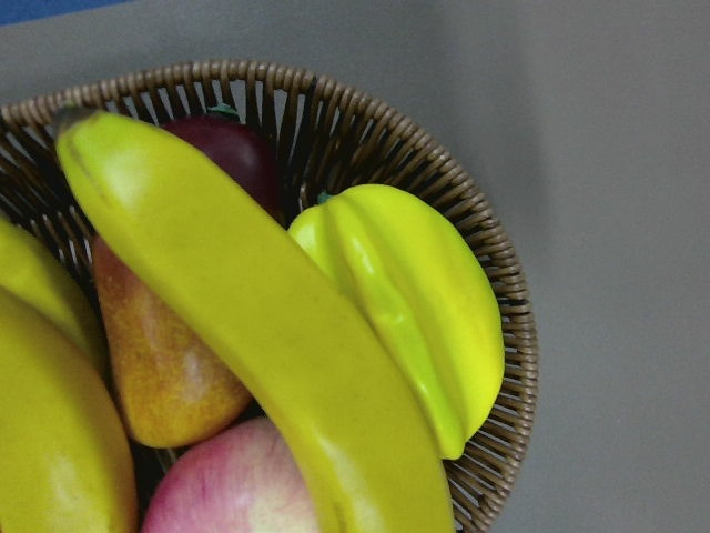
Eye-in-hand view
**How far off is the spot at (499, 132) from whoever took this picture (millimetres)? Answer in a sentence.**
The range from the camera to the spot at (499, 132) is 227 mm.

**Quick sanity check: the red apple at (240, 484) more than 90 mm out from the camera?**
Yes

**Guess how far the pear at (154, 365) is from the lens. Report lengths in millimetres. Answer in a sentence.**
The distance from the camera to the pear at (154, 365) is 166 mm.

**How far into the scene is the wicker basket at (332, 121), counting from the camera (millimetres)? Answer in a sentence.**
Relative to the camera, the wicker basket at (332, 121) sits at a depth of 187 mm.

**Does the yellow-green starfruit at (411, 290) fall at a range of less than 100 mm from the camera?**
No

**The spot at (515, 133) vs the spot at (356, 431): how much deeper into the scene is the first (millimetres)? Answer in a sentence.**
The distance from the camera to the spot at (515, 133) exceeds that to the spot at (356, 431) by 92 mm.

